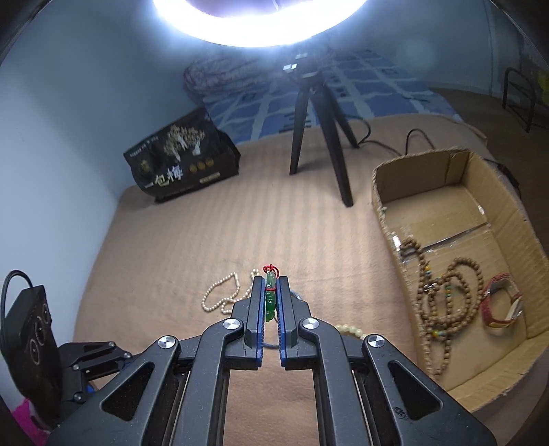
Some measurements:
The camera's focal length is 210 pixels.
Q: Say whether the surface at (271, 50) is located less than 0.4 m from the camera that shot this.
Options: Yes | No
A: No
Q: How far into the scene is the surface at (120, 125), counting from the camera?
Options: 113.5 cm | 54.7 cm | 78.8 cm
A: 54.7 cm
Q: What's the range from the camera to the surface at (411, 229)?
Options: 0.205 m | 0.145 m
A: 0.205 m
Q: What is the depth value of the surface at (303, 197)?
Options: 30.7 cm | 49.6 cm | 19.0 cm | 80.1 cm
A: 30.7 cm
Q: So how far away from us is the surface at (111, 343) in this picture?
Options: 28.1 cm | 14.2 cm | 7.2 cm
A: 14.2 cm
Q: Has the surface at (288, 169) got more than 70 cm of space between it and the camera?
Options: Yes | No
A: No
